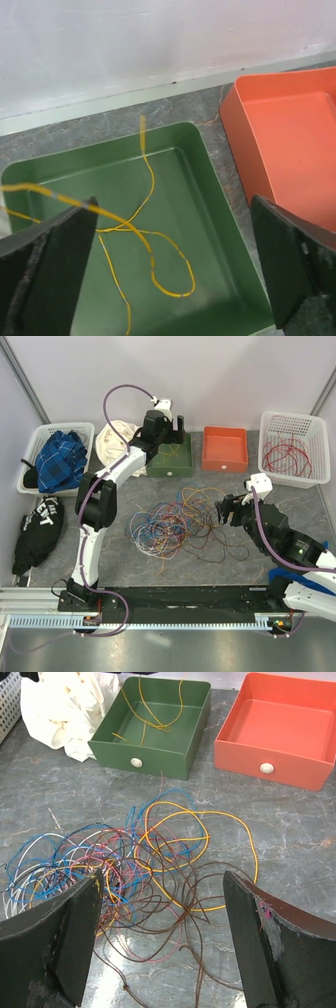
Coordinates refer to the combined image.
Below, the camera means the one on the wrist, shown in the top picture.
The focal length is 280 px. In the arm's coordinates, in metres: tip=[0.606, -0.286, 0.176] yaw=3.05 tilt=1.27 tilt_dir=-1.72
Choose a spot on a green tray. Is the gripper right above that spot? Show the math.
Green tray: at (222, 210)
Where the gripper would land: (150, 239)
Error right in the picture ≈ 0.066 m
Error up in the picture ≈ 0.024 m
Picture right, in the arm's axes = (cos(yaw), sin(yaw)) = (cos(3.05), sin(3.05)) = (-0.996, 0.091)
Picture up, in the arm's axes = (-sin(yaw), cos(yaw)) = (-0.091, -0.996)
Move = error right × picture right + error up × picture up = 0.066 × (-0.996, 0.091) + 0.024 × (-0.091, -0.996) = (-0.068, -0.018) m
New position = tip + move = (0.606, -0.286) + (-0.068, -0.018) = (0.538, -0.304) m
Distance to move = √((-0.068)² + (-0.018)²) = 0.070 m
Lined up (within 0.02 m)? 0.070 ≥ 0.02, so no
